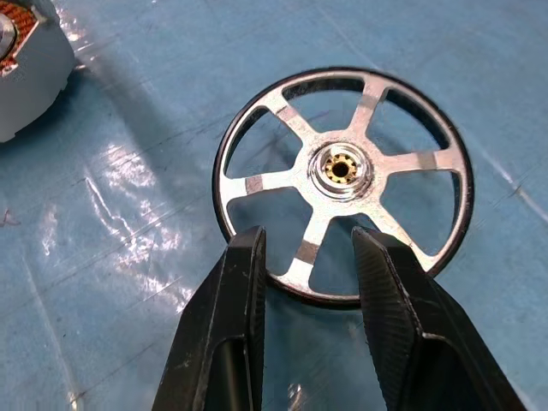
From the look of it, point column 14, row 283 is 4.8in from the camera.
The depth at point column 457, row 317 is 2.5in.
From the lens, point column 302, row 86 is about 4.3in away.
